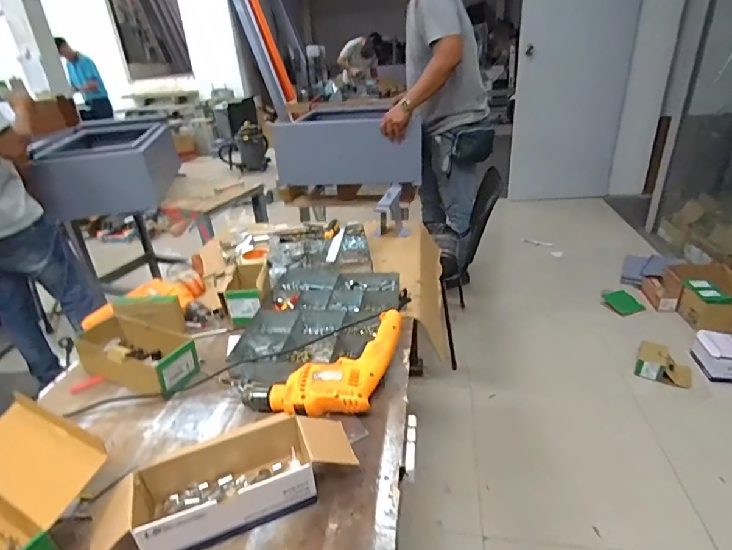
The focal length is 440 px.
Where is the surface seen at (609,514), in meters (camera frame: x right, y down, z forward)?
(0.688, 0.676, 1.235)

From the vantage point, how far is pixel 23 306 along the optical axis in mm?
1626

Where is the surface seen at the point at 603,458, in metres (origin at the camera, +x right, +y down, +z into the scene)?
(0.745, 0.576, 1.370)

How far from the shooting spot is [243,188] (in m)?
1.942

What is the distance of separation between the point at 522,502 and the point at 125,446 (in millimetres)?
1075

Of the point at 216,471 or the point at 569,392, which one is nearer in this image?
the point at 216,471

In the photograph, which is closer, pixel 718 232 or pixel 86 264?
pixel 86 264

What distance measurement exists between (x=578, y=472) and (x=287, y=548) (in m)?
1.107

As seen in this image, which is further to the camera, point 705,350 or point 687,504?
point 705,350

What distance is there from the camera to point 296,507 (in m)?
0.603

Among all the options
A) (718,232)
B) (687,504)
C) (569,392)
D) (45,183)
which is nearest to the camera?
(687,504)

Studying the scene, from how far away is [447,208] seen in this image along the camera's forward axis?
2148 millimetres

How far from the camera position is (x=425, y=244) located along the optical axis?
1374 millimetres

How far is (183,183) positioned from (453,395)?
160.4 cm

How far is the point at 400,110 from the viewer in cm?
183.2

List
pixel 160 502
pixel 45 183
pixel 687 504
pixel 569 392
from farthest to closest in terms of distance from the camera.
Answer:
pixel 45 183 > pixel 569 392 > pixel 687 504 > pixel 160 502

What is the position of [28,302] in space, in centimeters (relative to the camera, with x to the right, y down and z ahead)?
(-127.5, 10.5, 165.2)

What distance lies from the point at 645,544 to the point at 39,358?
213.0 centimetres

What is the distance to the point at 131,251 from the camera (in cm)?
239.8

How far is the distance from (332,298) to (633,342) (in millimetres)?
1619

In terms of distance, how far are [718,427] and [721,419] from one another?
4.0 cm

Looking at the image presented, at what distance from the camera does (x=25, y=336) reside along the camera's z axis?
1.642 meters

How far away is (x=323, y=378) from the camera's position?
28.95 inches
